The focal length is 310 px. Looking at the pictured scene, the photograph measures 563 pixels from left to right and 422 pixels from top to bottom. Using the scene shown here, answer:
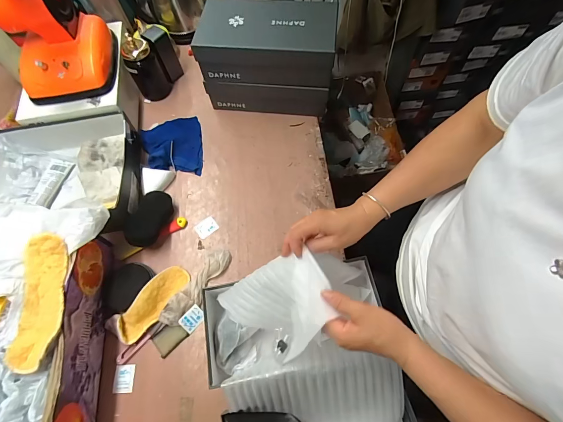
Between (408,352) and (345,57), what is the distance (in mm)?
1021

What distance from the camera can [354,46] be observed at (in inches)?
41.65

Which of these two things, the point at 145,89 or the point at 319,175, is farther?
the point at 145,89

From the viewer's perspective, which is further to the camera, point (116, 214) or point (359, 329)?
point (116, 214)

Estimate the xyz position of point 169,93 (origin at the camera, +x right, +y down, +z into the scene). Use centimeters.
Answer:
(-30.8, -32.5, 84.8)

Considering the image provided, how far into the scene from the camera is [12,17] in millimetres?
595

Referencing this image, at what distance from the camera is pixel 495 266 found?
0.856ft

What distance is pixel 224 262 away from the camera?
0.64m

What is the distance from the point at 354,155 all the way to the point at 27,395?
3.471 ft

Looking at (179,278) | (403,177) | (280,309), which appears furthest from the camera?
(179,278)

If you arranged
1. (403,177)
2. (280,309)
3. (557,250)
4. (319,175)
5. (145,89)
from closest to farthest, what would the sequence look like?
(557,250)
(403,177)
(280,309)
(319,175)
(145,89)

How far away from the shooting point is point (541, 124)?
0.24 metres

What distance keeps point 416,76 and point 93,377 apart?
1394 millimetres

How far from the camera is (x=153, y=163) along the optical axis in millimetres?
712

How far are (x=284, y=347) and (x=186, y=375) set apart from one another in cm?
21.4

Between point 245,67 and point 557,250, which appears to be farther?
point 245,67

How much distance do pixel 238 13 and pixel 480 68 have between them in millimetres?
1113

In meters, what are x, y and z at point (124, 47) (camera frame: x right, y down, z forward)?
(-0.359, -0.373, 0.702)

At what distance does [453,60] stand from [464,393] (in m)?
1.23

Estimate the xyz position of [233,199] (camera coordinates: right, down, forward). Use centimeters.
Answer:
(-11.0, -2.7, 70.2)

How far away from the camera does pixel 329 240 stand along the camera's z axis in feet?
1.48

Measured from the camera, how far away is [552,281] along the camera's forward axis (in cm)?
21.9

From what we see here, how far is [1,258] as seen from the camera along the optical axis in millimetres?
482
